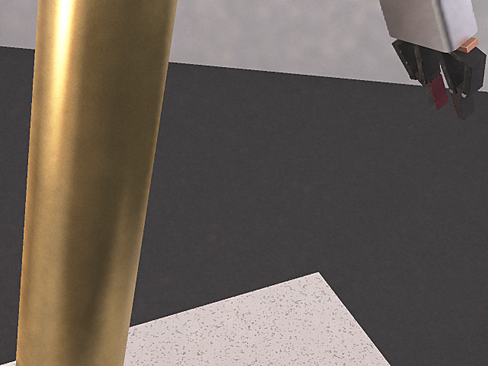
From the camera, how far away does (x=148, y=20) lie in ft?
1.437

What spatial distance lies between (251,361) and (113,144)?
0.550 metres

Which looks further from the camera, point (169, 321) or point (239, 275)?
point (239, 275)

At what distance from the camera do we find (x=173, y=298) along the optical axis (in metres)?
2.223

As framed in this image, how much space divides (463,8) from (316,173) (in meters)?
2.083

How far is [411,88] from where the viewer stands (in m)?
3.270

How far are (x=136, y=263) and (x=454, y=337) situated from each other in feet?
5.767

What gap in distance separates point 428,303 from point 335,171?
0.680 m

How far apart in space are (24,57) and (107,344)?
3020 millimetres

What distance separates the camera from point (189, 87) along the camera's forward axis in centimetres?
321.3

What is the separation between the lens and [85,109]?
453 mm

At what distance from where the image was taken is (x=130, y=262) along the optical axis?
529 millimetres

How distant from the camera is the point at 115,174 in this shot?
0.479 metres

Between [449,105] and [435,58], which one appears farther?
[449,105]

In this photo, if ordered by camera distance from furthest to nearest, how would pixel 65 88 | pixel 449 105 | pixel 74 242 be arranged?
1. pixel 449 105
2. pixel 74 242
3. pixel 65 88

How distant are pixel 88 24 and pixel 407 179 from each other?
7.863 feet

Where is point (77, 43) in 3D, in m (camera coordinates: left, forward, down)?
(0.092, 0.435, -0.077)

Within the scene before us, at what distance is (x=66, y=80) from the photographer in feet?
1.465

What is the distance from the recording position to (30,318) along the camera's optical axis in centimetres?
53.8

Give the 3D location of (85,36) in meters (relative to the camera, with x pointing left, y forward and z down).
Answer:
(0.087, 0.432, -0.080)

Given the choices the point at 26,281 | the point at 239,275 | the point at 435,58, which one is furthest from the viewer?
the point at 239,275

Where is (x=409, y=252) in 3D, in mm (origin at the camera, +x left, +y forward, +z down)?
(-506, 2417, 214)

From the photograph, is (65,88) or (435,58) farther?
(435,58)
